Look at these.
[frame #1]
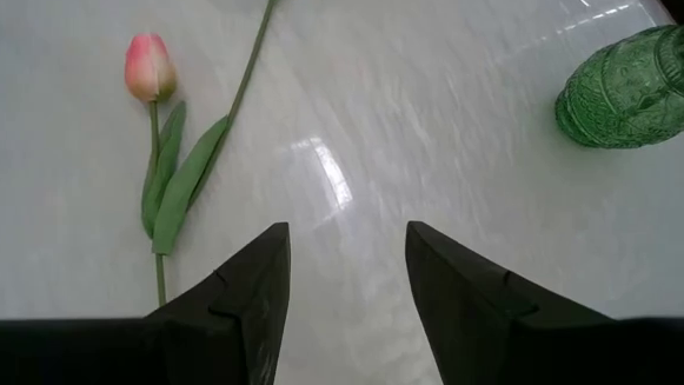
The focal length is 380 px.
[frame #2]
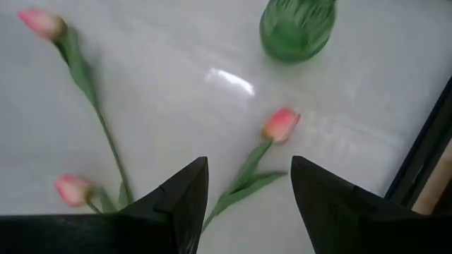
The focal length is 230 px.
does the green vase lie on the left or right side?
Right
